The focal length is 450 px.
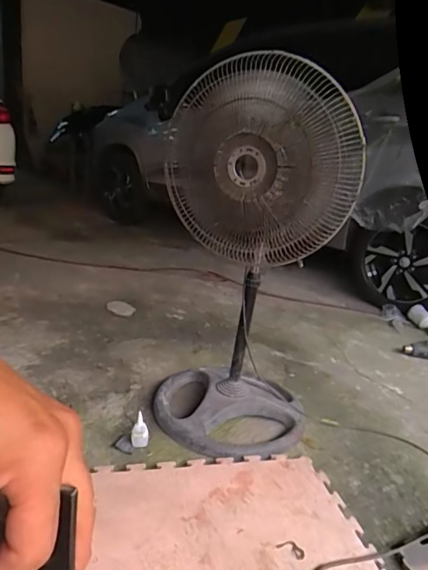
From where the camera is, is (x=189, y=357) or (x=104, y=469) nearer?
(x=104, y=469)

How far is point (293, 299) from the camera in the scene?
2.68 meters

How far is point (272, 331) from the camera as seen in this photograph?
7.152ft

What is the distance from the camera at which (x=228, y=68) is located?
1.04 metres

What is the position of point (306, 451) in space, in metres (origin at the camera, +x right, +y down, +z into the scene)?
(0.271, 0.491, 1.333)

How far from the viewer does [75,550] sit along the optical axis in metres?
0.24

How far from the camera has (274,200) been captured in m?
1.07

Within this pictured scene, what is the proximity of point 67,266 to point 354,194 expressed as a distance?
2058 millimetres

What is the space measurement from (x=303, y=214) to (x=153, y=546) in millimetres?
798

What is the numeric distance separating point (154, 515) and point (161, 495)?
6.0 cm

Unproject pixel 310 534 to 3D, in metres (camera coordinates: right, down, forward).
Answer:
(0.217, 0.560, 1.020)

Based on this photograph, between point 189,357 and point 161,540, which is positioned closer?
point 161,540

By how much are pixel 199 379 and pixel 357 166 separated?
925 mm

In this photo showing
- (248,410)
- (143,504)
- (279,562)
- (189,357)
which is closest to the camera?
(279,562)

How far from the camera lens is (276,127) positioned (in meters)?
1.00

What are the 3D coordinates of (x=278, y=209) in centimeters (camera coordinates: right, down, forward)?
(15.4, -18.1, 108.6)

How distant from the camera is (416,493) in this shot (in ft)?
3.99

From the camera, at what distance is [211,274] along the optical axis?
2968 millimetres

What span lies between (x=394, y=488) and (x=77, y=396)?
38.89 inches

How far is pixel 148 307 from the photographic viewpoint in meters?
2.35

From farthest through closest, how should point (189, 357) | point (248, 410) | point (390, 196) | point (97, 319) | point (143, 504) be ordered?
point (390, 196), point (97, 319), point (189, 357), point (248, 410), point (143, 504)

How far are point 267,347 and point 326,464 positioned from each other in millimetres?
724

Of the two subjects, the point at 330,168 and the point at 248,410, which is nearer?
the point at 330,168
